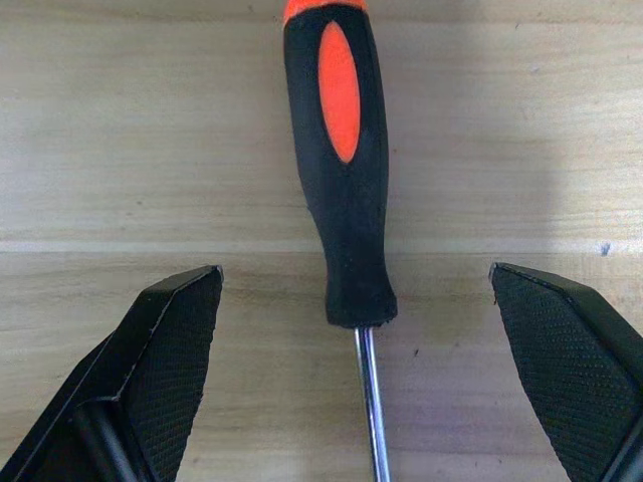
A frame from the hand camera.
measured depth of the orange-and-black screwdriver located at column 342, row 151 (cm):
10.0
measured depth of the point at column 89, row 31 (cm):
12.2
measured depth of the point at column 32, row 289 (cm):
12.0
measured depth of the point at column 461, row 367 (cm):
11.3
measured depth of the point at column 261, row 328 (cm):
11.5
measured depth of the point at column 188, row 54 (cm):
12.0
